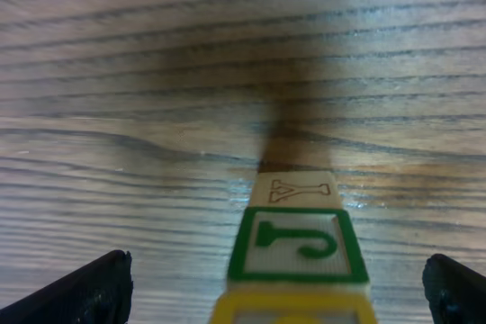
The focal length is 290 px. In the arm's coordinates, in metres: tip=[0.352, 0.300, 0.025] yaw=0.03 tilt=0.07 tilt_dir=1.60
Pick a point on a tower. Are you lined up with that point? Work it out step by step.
Tower: at (301, 245)
Going straight down, the gripper lands at: (285, 220)
Gap right in the picture ~ 0.004 m
Gap up in the picture ~ 0.023 m, ignoring height (the point only appears below the landing spot because of the viewpoint)
Picture right, in the arm's axes = (cos(yaw), sin(yaw)) = (cos(0.03), sin(0.03)) = (1.000, 0.030)
Picture up, in the arm's axes = (-sin(yaw), cos(yaw)) = (-0.030, 1.000)
Move = gap right * picture right + gap up * picture up = 0.004 * (1.000, 0.030) + 0.023 * (-0.030, 1.000) = (0.003, 0.023) m
Goal = tip + move = (0.352, 0.300) + (0.003, 0.023) = (0.355, 0.323) m
Length of the move = sqrt(0.003**2 + 0.023**2) = 0.023 m
Lined up (within 0.02 m)? 0.023 >= 0.02, so no
